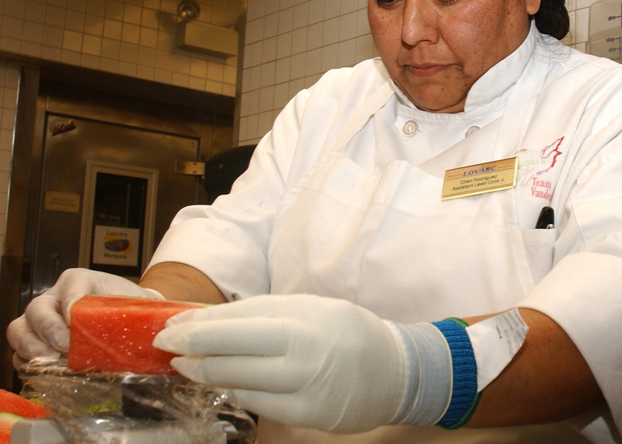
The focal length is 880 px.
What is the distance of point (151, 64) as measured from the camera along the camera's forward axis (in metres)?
5.35

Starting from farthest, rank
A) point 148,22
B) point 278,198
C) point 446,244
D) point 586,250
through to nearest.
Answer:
point 148,22
point 278,198
point 446,244
point 586,250

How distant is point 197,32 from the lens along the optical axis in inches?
216

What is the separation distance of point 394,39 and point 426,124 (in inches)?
6.6

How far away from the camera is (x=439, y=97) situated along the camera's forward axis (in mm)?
1472

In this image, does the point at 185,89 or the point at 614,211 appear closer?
the point at 614,211

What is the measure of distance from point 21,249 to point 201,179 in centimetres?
119

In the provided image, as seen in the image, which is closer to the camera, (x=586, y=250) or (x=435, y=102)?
(x=586, y=250)

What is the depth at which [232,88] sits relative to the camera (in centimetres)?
569

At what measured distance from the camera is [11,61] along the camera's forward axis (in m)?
5.08

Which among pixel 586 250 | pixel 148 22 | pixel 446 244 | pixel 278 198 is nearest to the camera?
pixel 586 250

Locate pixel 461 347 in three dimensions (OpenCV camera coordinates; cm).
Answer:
(15, 13, 91)

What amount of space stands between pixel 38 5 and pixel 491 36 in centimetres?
417

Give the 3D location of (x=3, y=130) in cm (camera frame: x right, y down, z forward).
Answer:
(-173, -52, 506)

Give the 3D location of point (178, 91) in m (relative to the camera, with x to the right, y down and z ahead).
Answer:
(-0.82, -0.82, 5.52)

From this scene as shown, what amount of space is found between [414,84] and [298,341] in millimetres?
785

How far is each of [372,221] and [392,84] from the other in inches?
12.3

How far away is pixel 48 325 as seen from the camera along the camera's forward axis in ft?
3.53

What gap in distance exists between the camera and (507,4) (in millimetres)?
1421

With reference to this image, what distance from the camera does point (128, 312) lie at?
868mm

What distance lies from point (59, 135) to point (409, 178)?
415 cm

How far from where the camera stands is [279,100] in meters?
4.19
